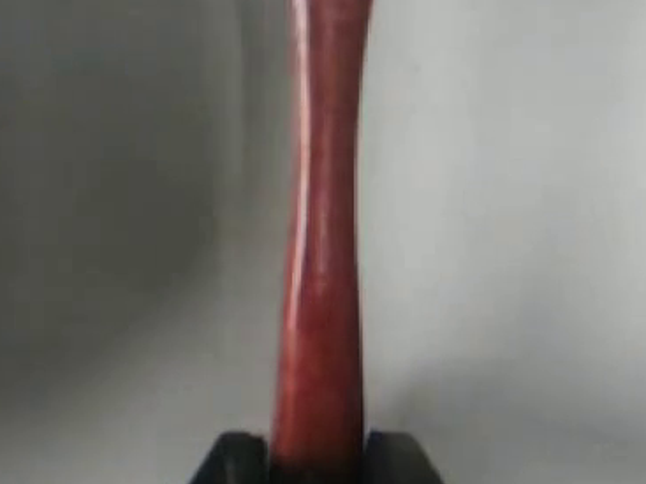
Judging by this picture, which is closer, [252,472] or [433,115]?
[252,472]

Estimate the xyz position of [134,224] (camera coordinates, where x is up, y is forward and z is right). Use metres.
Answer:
(0.003, 0.141, -0.031)

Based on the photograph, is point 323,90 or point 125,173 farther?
point 125,173

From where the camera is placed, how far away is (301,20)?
100 mm

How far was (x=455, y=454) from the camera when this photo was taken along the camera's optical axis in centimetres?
14.9

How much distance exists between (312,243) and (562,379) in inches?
2.65

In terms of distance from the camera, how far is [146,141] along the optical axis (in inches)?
5.49

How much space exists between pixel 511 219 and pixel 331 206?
5.3cm

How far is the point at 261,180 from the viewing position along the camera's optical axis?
5.57 inches

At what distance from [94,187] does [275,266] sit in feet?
0.10

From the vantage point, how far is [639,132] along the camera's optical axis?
14.4 centimetres

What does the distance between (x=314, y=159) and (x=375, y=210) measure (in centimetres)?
4.3

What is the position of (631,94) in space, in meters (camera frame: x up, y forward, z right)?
(0.024, 0.143, 0.050)

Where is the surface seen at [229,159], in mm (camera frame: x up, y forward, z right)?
(13, 141, -15)

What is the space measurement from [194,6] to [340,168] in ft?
0.17

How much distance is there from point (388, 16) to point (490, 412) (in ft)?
0.23

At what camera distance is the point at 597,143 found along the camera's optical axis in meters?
0.14

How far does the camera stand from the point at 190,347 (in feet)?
0.47

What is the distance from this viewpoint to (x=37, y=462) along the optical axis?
0.476 feet

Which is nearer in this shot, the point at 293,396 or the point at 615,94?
the point at 293,396

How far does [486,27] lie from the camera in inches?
5.54
